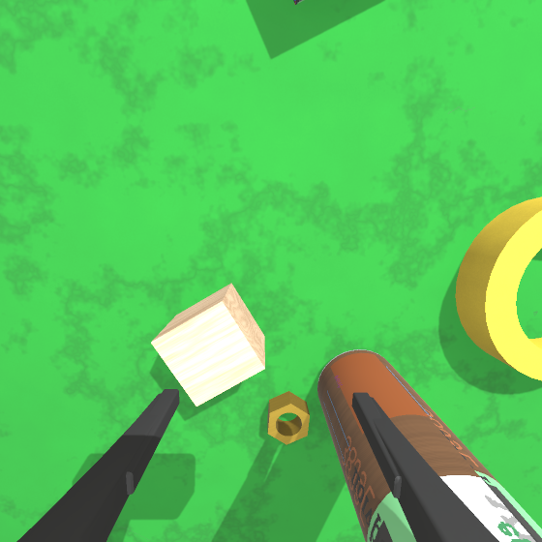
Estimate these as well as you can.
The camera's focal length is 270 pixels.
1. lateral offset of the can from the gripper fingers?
61 mm to the right
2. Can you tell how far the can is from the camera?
103 mm
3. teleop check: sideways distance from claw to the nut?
16 mm to the right
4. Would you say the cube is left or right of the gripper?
Left
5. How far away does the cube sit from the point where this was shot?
135 mm
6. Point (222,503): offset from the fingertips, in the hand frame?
33 mm to the left; 129 mm down; 66 mm forward
